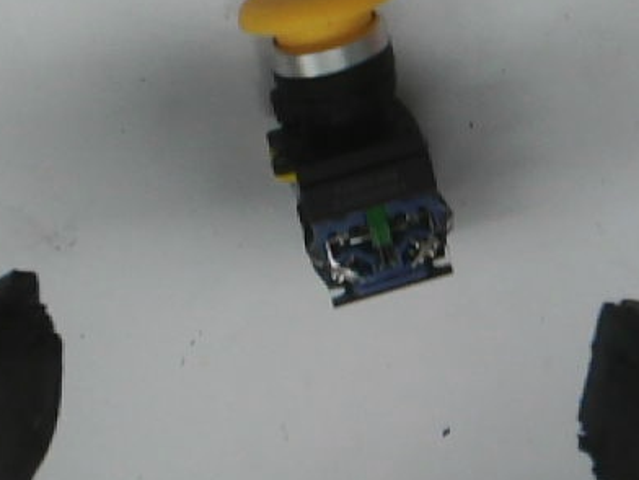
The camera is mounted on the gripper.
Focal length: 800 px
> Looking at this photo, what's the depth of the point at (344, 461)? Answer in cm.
about 25.7 centimetres
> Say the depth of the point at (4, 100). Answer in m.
about 0.201 metres
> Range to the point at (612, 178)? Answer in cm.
about 23.0 centimetres
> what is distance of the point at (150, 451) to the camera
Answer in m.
about 0.247 metres
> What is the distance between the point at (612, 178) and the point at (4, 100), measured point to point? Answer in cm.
about 16.7 centimetres
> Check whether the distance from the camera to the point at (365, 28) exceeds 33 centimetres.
no
